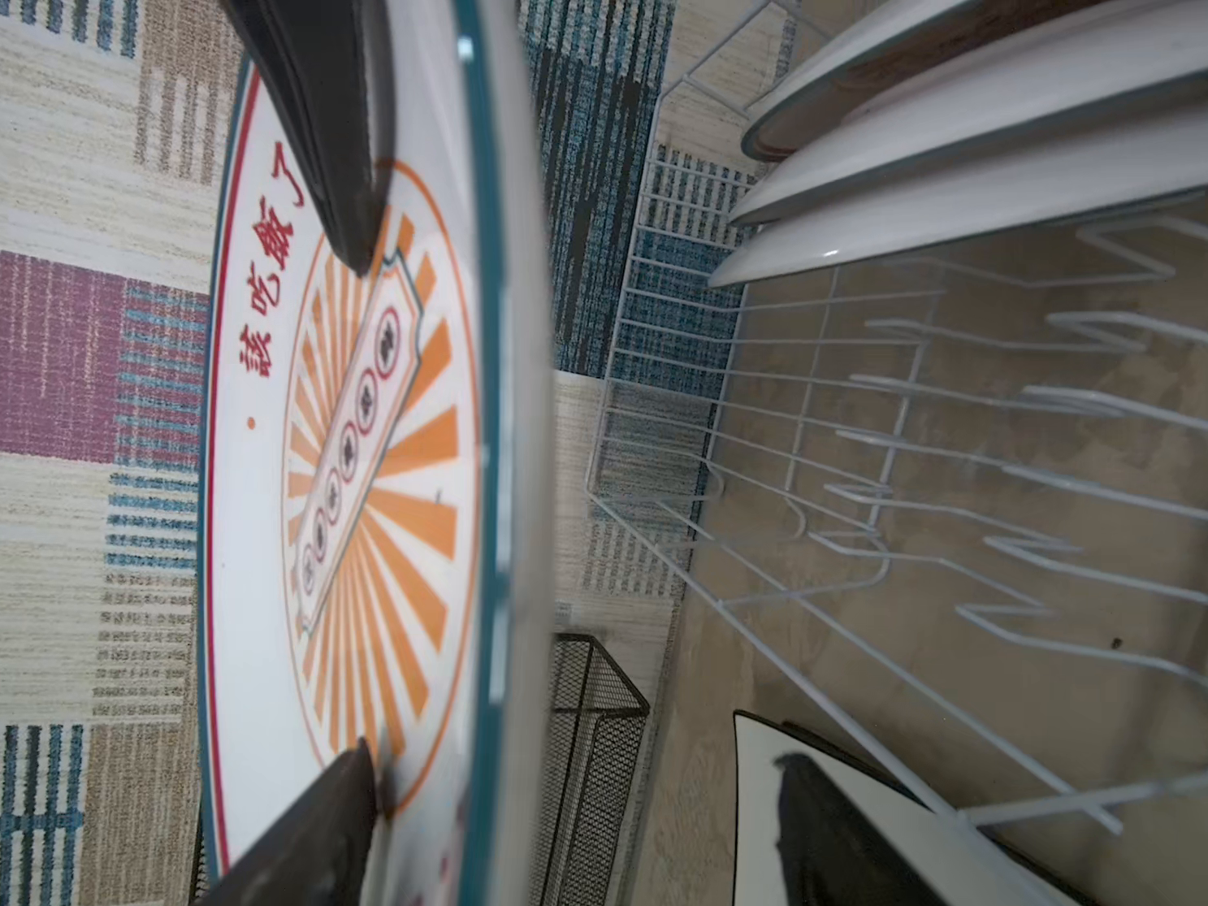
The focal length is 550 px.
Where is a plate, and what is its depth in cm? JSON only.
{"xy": [810, 241], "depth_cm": 16.1}
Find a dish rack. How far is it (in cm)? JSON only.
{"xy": [1026, 444], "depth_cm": 26.3}
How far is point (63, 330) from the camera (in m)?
0.40
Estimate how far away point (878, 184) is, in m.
0.15
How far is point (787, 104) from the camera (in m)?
0.18
